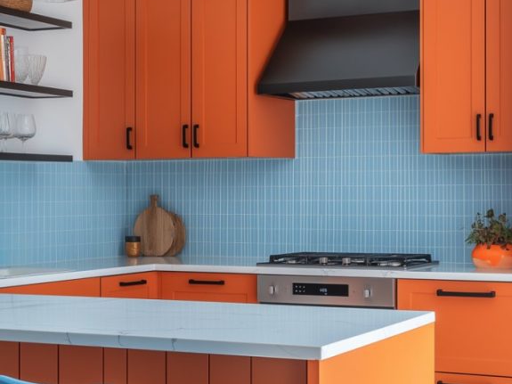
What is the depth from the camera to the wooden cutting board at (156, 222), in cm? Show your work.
Edge pixels: (153, 194), (153, 258)
Real span across the view ≈ 35.6 cm
Span in the image = 258 - 194 = 64 px
Focal length ≈ 970 px
Depth = focal length * real span / span in the image = 970 * 35.6 / 64 = 539.6 cm
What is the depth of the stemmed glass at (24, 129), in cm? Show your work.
Edge pixels: (22, 113), (22, 145)
Real span across the view ≈ 14.3 cm
Span in the image = 145 - 113 = 32 px
Depth = focal length * real span / span in the image = 970 * 14.3 / 32 = 433.5 cm
